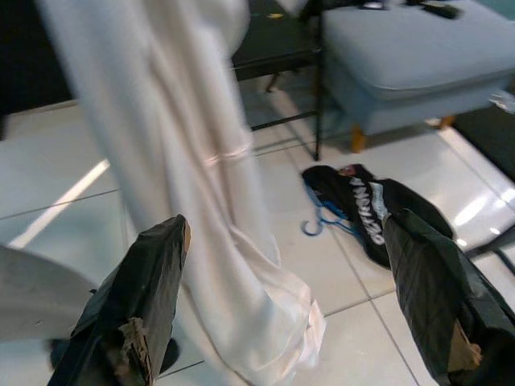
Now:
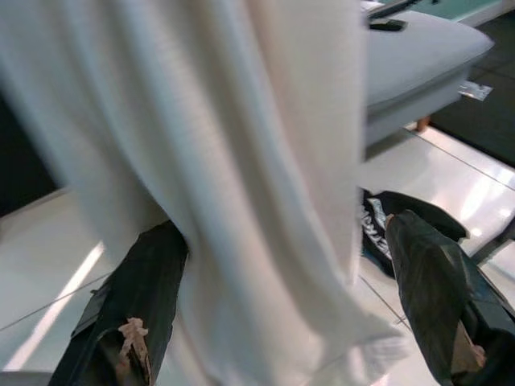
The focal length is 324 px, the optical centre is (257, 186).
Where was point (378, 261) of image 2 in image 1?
[364, 242]
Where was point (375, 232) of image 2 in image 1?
[369, 214]
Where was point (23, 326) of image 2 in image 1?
[21, 220]
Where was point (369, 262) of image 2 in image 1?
[356, 241]
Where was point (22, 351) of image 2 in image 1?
[16, 242]
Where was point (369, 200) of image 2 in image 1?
[371, 184]
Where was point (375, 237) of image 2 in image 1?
[367, 219]
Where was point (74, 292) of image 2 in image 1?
[72, 201]
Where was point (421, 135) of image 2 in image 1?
[439, 134]
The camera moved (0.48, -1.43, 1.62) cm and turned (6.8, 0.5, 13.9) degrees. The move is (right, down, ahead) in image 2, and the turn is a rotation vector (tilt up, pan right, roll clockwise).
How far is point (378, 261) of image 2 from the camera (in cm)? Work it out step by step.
Same point in image 1: (364, 242)
Lens distortion: small
With the camera's turn undone = (364, 242) rotated by (-6.8, -0.5, -13.9) degrees = (379, 254)
Disparity in y = 254 - 261 = -7 px, too small to triangulate
Estimated depth ≈ 82.3 cm
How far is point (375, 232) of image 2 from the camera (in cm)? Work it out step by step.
Same point in image 1: (369, 214)
Lens distortion: small
With the camera's turn undone = (369, 214) rotated by (-6.8, -0.5, -13.9) degrees = (375, 225)
Disparity in y = 225 - 232 = -7 px, too small to triangulate
Estimated depth ≈ 84.6 cm
